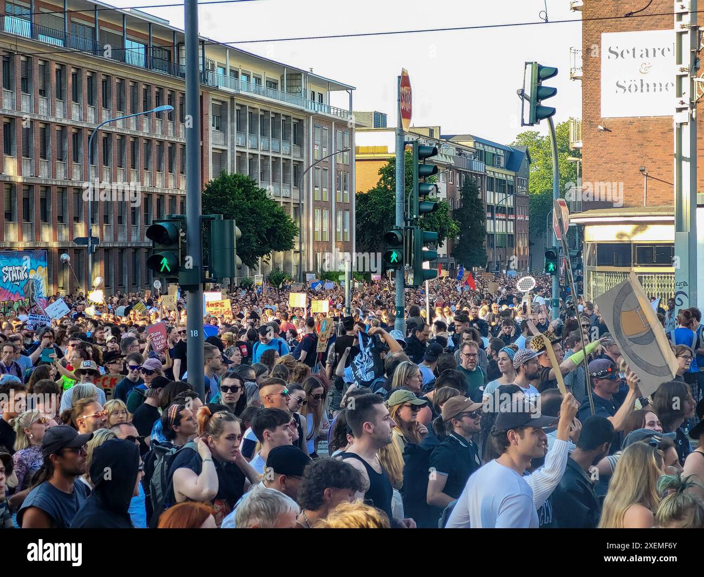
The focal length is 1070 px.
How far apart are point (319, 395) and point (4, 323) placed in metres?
11.4

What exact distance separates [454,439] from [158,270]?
441cm

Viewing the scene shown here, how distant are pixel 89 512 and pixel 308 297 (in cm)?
3390

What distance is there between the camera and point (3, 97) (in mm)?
48125

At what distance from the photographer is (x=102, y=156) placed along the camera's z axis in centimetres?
5572

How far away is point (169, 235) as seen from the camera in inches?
410

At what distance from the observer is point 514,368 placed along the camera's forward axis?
1013 cm

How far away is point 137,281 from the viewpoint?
59.9 m

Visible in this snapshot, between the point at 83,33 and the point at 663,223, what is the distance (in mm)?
31503

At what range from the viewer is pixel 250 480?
21.5 feet

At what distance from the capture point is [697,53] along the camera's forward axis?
60.2 ft

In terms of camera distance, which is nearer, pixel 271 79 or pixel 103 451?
pixel 103 451

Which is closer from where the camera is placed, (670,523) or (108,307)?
(670,523)

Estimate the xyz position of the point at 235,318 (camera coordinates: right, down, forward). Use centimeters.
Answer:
(-258, 67, 2373)

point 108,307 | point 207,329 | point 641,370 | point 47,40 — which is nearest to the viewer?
point 641,370

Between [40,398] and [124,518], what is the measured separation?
3.75 m

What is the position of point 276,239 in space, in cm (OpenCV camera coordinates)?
(-460, -297, 6494)

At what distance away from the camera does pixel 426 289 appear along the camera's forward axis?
71.6 ft

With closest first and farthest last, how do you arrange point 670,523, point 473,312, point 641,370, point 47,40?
1. point 670,523
2. point 641,370
3. point 473,312
4. point 47,40

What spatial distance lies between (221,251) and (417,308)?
9.11 meters

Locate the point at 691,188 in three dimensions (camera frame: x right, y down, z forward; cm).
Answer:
(579, -171, 1820)

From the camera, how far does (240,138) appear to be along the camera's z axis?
70.9m

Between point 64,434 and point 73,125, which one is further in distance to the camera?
point 73,125
